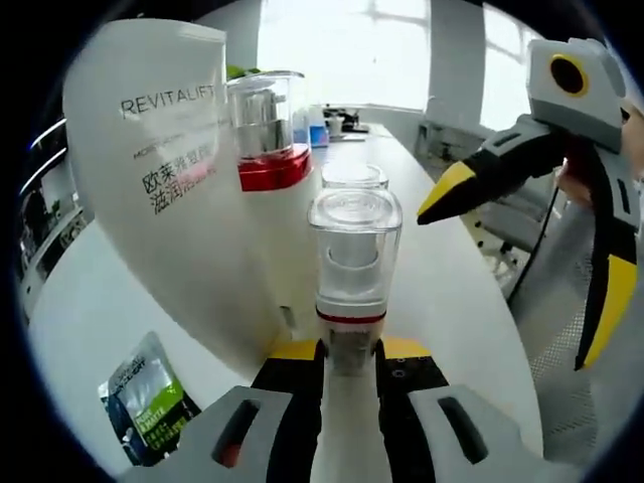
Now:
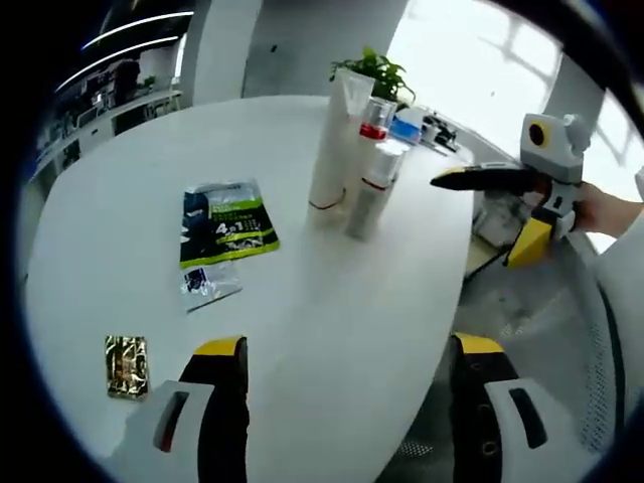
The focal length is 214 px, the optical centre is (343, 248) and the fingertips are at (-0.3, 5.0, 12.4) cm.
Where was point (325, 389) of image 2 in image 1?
out of view
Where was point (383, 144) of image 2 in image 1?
[318, 186]
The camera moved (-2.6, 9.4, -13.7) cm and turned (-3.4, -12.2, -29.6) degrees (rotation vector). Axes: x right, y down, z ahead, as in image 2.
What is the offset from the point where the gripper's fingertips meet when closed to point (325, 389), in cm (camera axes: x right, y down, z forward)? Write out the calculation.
Same point in image 1: out of view, so can't triangulate
Estimated depth ≈ 14.5 cm
Right of the camera ≈ -1.4 cm
Down from the camera ≈ 11.5 cm
Offset = (right, down, depth) - fingertips = (-1.4, 11.5, 14.5) - (-0.3, 5.0, 12.4) = (-1.1, 6.5, 2.1) cm
Between the fingers? no
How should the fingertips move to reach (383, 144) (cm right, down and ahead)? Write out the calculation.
Same point in image 1: (318, 186)
Lens distortion: too large to triangulate
Estimated depth ≈ 21.2 cm
Right of the camera ≈ 4.5 cm
Down from the camera ≈ -11.4 cm
Offset = (right, down, depth) - fingertips = (4.5, -11.4, 21.2) - (-0.3, 5.0, 12.4) = (4.8, -16.4, 8.8) cm
Between the fingers? no
